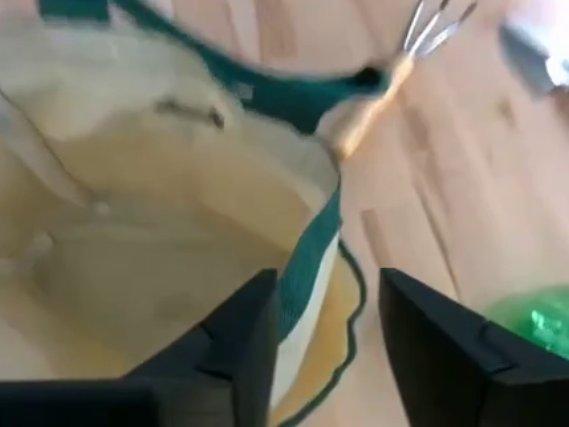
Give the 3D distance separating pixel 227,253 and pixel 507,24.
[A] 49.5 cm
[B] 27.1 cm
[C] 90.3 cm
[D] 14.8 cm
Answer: B
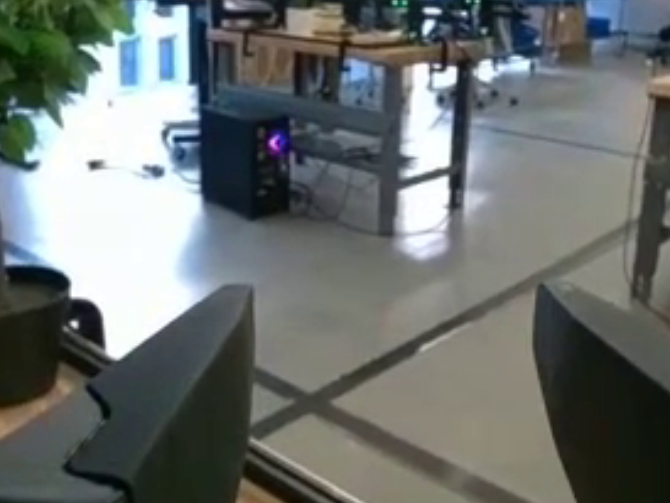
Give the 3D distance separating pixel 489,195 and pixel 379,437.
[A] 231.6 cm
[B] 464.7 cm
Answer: A
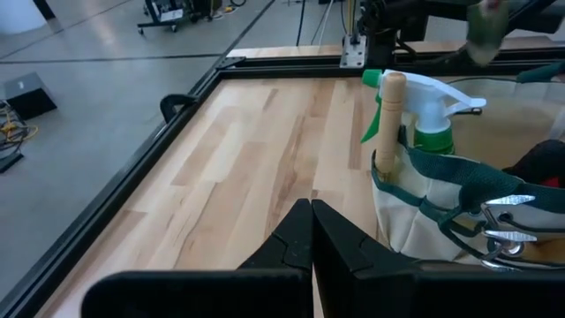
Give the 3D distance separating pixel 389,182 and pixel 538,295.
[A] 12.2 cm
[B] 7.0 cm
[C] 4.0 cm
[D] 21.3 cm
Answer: D
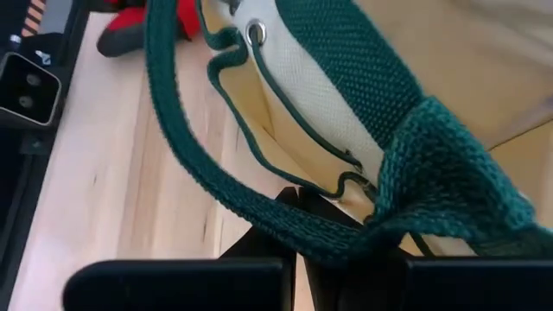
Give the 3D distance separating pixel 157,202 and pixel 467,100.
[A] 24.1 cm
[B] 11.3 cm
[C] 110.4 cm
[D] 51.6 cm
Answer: A
